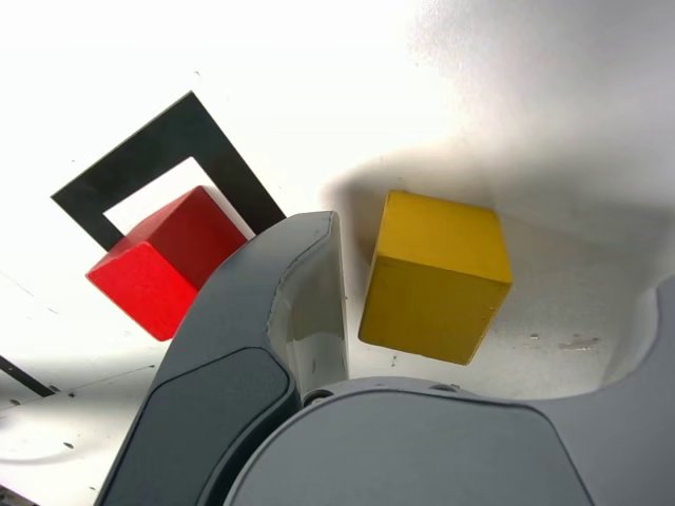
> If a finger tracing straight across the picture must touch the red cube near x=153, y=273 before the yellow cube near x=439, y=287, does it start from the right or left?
Left
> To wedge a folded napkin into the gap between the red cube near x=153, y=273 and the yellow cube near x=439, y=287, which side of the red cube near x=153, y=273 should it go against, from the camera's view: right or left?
Right
